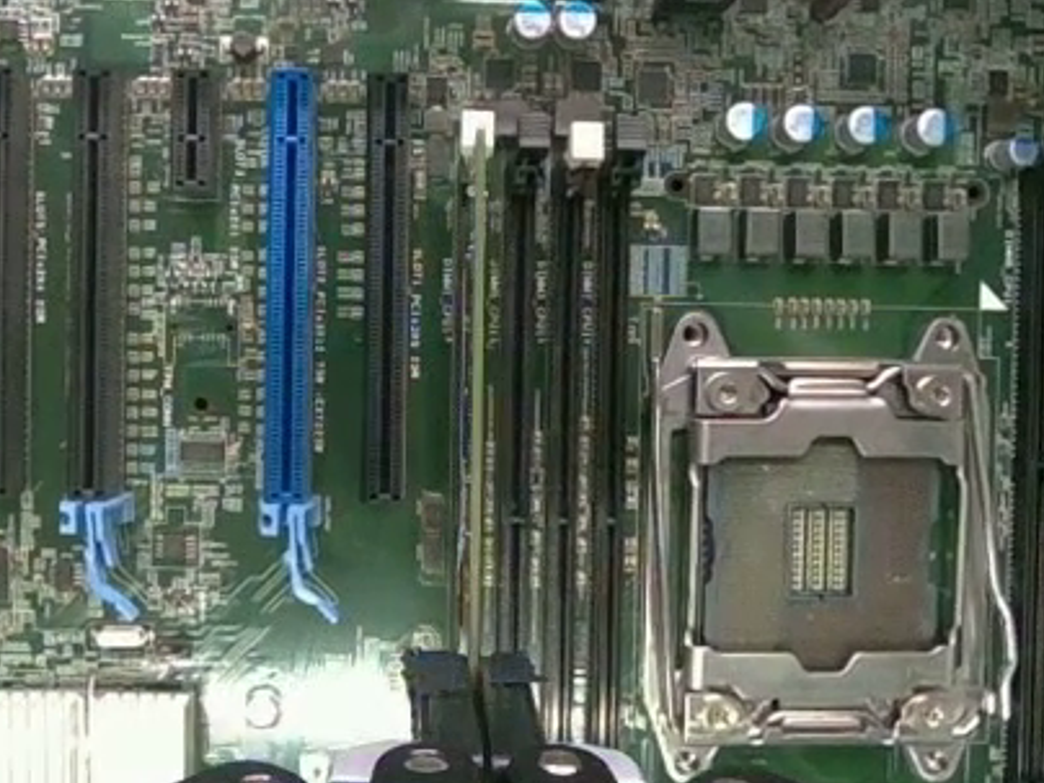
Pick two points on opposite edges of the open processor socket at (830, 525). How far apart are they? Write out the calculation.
Physical size ≈ 8.3 cm
Edges: (828, 739), (832, 359)
Apparent size = √((832 - 828)² + (739 - 359)²) = 380 px
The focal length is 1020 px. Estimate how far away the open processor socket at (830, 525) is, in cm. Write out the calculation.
Depth = focal length × physical size / apparent size = 1020 × 8.3 / 380 = 22.3 cm
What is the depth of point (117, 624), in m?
0.220
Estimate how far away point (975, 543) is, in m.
0.224
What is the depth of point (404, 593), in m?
0.222
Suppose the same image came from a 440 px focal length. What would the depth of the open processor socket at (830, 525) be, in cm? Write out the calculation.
Depth = focal length × physical size / apparent size = 440 × 8.3 / 380 = 9.6 cm
